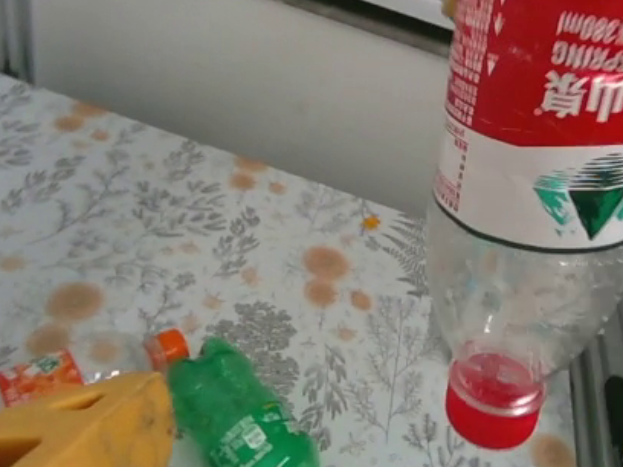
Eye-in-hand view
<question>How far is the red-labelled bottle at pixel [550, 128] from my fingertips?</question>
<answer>7.0 cm</answer>
